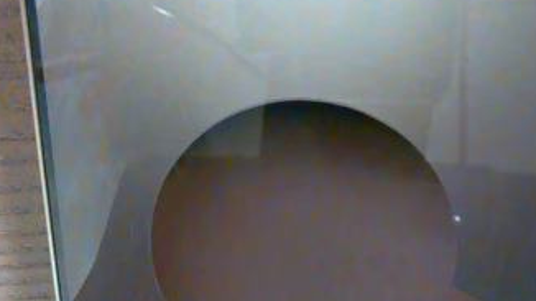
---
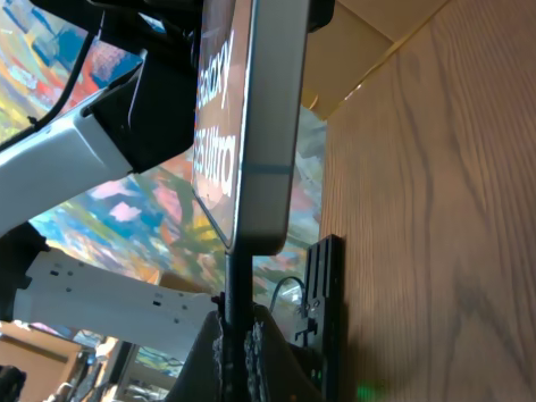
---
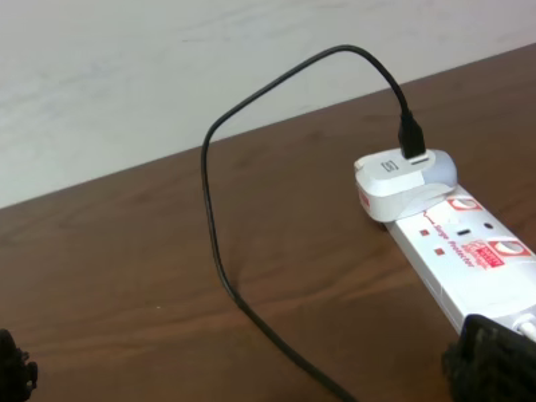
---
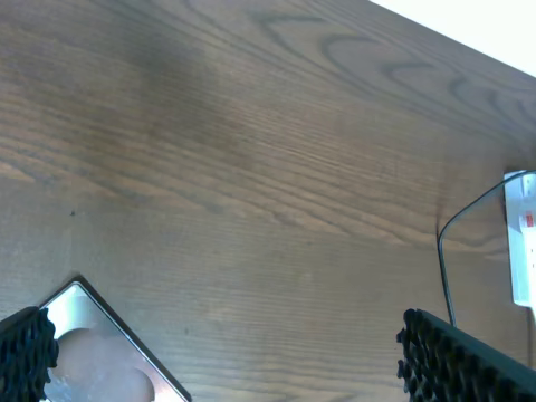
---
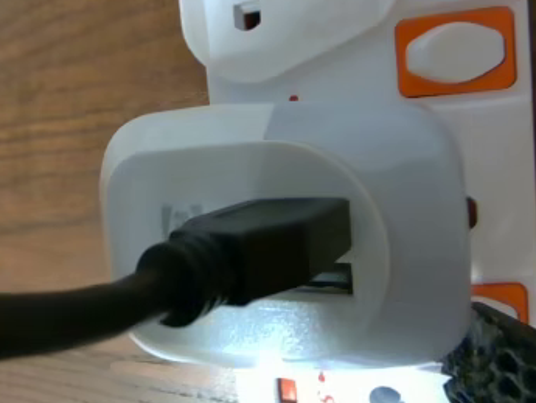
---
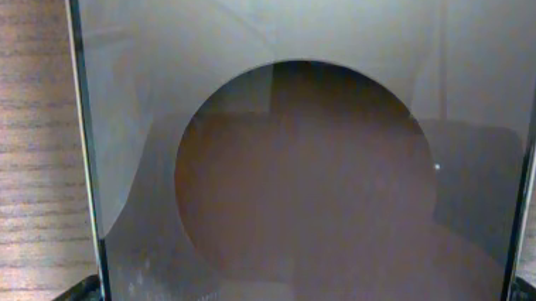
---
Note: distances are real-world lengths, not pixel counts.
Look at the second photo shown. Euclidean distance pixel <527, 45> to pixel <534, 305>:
11.6 in.
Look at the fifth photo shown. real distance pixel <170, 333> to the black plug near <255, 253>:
1.9 in.
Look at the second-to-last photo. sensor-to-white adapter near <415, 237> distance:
3.1 in.
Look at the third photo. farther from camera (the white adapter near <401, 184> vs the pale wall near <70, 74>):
The pale wall.
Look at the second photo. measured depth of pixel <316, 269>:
21.8 in.
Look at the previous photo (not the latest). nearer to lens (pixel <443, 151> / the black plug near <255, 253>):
The black plug near <255, 253>.
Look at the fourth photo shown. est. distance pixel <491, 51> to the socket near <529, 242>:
13.3 in.
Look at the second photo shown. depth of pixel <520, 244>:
13.4 in.
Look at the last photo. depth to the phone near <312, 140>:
3.1 in.
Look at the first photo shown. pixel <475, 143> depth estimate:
2.9 in.
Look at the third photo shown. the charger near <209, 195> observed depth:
19.0 in.
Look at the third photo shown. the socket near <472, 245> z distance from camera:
11.7 in.
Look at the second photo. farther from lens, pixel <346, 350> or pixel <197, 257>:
Pixel <197, 257>.
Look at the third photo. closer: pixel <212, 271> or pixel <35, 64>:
Pixel <212, 271>.
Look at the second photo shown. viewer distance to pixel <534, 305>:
12.2 in.
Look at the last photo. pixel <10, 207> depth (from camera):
3.8 in.
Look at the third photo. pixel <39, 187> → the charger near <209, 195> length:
11.7 in.
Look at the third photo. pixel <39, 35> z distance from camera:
19.7 in.
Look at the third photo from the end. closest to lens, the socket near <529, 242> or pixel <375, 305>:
Pixel <375, 305>.
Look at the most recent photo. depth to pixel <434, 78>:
2.8 in.
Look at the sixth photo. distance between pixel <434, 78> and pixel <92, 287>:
2.8 in.
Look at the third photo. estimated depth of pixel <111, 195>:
21.7 in.
